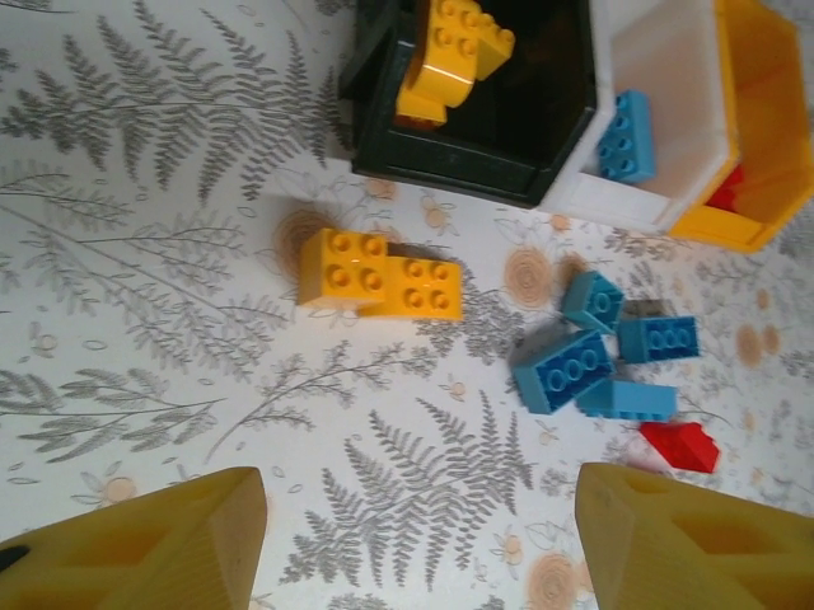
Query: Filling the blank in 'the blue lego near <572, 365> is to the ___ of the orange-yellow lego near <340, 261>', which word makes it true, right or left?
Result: right
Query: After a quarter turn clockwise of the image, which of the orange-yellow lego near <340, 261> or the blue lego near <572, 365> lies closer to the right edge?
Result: the orange-yellow lego
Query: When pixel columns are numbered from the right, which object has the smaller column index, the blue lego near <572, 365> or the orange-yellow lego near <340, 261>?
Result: the blue lego
